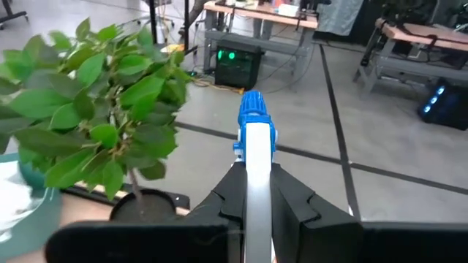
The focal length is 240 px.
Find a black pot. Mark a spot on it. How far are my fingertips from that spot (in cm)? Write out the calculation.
Where the fingertips would meet: pixel (257, 173), depth ≈ 10.9 cm
Black pot: pixel (158, 203), depth ≈ 48.9 cm
Ahead = object depth - fingertip depth = 48.9 - 10.9 = 38.0 cm
Right of the fingertips ≈ -16.7 cm
Down from the fingertips ≈ 12.7 cm
Total distance = sqrt(ahead^2 + right^2 + down^2) = sqrt(38.0^2 + (-16.7)^2 + 12.7^2) = 43.4 cm
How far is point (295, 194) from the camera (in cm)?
7.3
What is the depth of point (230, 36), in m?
2.831
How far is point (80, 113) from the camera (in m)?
0.212
